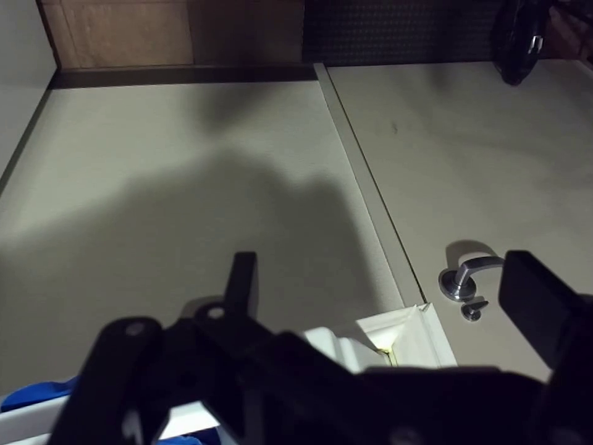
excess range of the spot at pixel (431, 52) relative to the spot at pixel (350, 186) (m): 0.486
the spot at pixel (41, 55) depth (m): 1.237
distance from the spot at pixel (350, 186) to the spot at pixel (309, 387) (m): 1.050
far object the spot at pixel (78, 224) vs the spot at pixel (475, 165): spot at pixel (475, 165)
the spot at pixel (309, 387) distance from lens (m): 0.083
